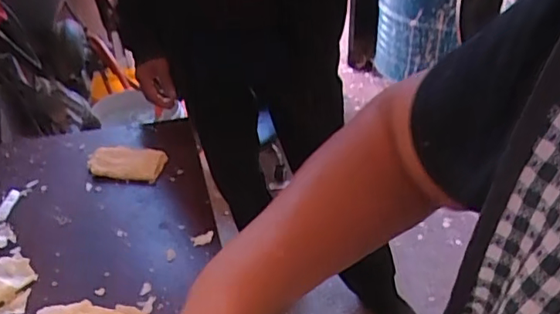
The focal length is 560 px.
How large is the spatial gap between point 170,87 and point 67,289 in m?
0.624

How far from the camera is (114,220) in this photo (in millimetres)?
821

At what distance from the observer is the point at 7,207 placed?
859mm

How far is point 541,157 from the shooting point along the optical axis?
200mm

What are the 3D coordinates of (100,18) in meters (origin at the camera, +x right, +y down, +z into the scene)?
(-0.855, -0.657, 2.662)

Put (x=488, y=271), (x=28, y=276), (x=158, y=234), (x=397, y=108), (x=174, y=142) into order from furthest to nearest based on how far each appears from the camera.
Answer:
(x=174, y=142)
(x=158, y=234)
(x=28, y=276)
(x=397, y=108)
(x=488, y=271)

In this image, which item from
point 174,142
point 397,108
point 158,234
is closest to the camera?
point 397,108

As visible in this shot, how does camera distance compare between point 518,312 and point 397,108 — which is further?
point 397,108

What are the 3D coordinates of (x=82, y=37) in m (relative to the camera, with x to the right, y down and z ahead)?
(-0.632, -0.381, 1.781)

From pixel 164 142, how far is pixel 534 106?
0.859 metres

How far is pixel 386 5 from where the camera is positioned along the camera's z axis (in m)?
2.319

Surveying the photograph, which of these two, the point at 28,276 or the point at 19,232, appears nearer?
the point at 28,276

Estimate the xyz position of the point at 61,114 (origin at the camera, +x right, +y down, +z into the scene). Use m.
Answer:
(-0.609, -0.118, 1.543)

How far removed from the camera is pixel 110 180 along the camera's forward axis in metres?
0.917

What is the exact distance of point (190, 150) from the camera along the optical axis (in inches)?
38.80

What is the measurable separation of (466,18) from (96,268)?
5.328 feet

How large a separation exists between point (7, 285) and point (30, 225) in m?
0.119

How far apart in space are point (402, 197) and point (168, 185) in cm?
59.2

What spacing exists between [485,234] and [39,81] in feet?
4.815

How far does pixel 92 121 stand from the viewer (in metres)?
1.681

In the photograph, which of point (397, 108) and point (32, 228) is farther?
point (32, 228)

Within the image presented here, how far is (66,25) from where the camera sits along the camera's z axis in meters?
1.751

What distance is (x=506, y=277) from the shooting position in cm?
21.9
